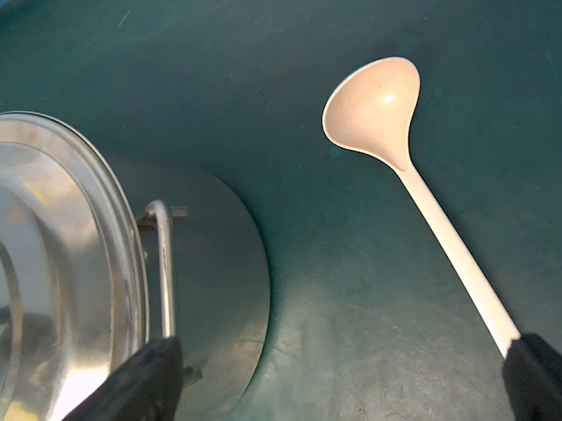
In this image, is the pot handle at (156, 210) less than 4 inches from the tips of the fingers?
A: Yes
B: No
B
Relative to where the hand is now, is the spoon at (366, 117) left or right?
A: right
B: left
A
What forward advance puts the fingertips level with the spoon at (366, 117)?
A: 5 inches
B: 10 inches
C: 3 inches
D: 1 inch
B
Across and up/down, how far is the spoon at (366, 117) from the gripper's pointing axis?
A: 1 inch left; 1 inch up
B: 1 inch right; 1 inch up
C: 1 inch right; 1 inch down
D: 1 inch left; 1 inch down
C
